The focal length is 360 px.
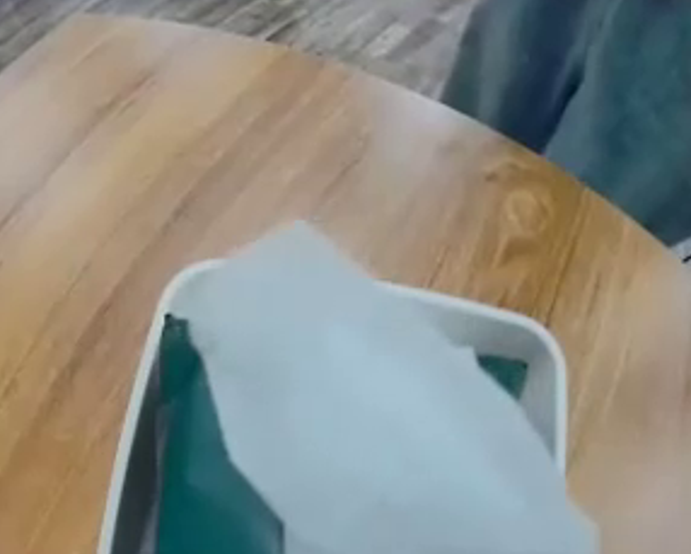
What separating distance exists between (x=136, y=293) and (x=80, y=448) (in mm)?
83

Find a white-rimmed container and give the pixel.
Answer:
[523,337]

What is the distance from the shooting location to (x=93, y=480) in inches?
5.04

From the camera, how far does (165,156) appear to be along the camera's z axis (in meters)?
0.222

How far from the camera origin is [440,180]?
0.237 metres

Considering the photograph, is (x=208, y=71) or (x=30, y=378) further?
(x=208, y=71)

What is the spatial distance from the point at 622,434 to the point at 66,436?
299 mm

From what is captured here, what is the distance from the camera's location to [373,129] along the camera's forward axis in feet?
0.824

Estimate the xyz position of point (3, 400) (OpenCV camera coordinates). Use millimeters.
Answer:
(-179, 52, 139)

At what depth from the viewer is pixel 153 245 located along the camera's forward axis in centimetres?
19.0

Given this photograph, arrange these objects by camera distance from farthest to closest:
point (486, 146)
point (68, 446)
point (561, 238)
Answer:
1. point (486, 146)
2. point (561, 238)
3. point (68, 446)

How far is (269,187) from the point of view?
217 mm

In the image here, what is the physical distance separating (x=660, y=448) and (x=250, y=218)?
0.915 feet

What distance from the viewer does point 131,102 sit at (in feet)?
0.808

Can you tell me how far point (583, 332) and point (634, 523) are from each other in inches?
4.54

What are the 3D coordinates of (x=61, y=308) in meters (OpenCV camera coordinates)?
(-0.151, 0.008, 0.167)

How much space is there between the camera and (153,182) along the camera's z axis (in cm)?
21.1

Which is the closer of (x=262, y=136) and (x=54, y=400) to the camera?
(x=54, y=400)
